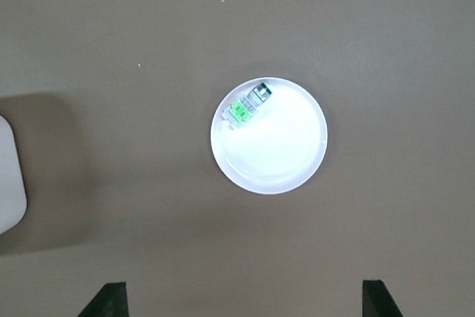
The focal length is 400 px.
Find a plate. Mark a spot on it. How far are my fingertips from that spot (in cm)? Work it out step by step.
Where the fingertips would meet: pixel (245, 288), depth ≈ 16.4 cm
Plate: pixel (267, 156), depth ≈ 64.4 cm
Forward = object depth − fingertip depth = 64.4 − 16.4 = 48.0 cm
Right of the fingertips ≈ 0.5 cm
Down from the fingertips ≈ -3.8 cm
Distance = √(forward² + right² + down²) = √(48.0² + 0.5² + (-3.8)²) = 48.2 cm
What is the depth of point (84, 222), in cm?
66.0
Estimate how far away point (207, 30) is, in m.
0.630
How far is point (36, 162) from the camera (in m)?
0.651
